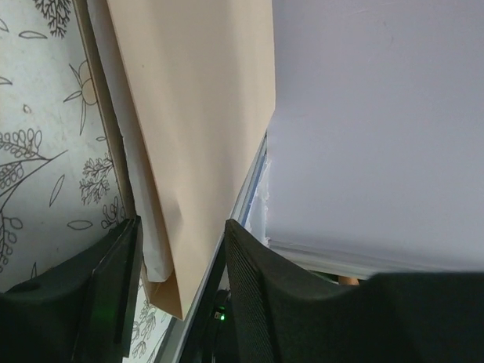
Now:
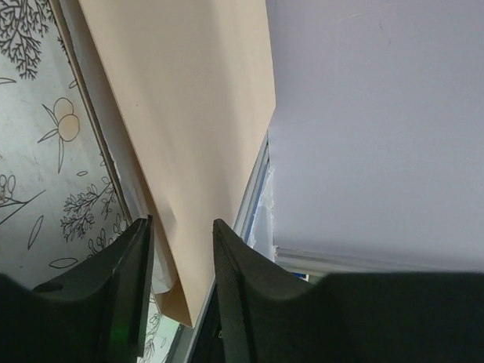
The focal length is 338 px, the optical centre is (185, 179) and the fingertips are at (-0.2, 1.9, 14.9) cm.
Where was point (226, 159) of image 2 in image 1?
[231, 142]
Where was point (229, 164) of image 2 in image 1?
[233, 151]
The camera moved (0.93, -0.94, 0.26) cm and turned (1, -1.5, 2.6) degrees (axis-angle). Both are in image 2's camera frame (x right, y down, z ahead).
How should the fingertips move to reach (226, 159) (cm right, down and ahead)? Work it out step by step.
In image 1: (231, 142)
Lens distortion: small
With the camera's turn undone = (231, 142) rotated by (-1, 1.5, -2.6) degrees = (238, 146)
Parallax in y = 146 − 159 = -13 px
Pixels from centre = 146 − 179 = -33 px
Depth = (focal length × move down − pixels from centre × move ahead) / parallax = (338 × (-0.94) − (-33) × 0.26) / (-13) = (-317.72 − (-8.58)) / (-13) = -309.14 / (-13) = 23.8 cm
Right of the camera = (x − centre x) × depth / focal length = (226 − 185) × 23.8 / 338 = 2.9 cm
Down from the camera = (y − centre y) × depth / focal length = (159 − 179) × 23.8 / 338 = -1.4 cm
From the fingertips = (right, down, depth) − fingertips = (2.9, -1.4, 23.8) − (-0.2, 1.9, 14.9) = (3.1, -3.3, 8.9) cm
Between the fingers? no
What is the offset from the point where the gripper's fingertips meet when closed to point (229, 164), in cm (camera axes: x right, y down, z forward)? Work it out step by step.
In image 1: (233, 151)
Lens distortion: small, but the point shifts too little to triangulate reliably
Estimated depth ≈ 24.0 cm
Right of the camera = (x − centre x) × depth / focal length = (229 − 185) × 24.0 / 338 = 3.1 cm
Down from the camera = (y − centre y) × depth / focal length = (164 − 179) × 24.0 / 338 = -1.1 cm
From the fingertips = (right, down, depth) − fingertips = (3.1, -1.1, 24.0) − (-0.2, 1.9, 14.9) = (3.3, -3.0, 9.1) cm
Between the fingers? no
